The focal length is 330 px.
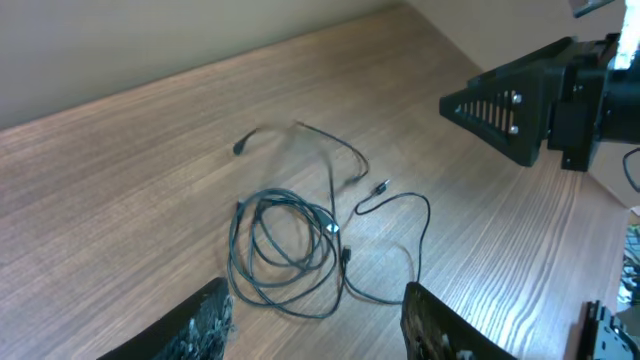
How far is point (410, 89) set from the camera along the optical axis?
70.2cm

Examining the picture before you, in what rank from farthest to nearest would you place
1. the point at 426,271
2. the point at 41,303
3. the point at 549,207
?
the point at 549,207, the point at 426,271, the point at 41,303

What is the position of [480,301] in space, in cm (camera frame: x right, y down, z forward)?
(24.4, 18.4, 49.0)

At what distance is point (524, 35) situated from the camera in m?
0.786

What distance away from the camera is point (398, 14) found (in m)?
0.853

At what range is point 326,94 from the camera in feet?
1.935

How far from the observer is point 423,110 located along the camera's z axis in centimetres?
67.9

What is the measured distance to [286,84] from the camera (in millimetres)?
564

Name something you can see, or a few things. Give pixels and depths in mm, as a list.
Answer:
- dark plug [240,147]: 464 mm

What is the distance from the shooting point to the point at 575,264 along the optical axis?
0.619 m

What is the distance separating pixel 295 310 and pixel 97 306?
0.664 feet

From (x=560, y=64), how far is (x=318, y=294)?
1.087 feet

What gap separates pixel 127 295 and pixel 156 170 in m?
0.150

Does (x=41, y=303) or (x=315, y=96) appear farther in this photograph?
(x=315, y=96)

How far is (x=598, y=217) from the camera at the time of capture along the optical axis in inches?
28.91

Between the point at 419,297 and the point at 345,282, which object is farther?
the point at 345,282

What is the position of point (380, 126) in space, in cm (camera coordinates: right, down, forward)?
(11.1, -10.1, 60.1)

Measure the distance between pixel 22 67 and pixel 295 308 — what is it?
39.3 cm
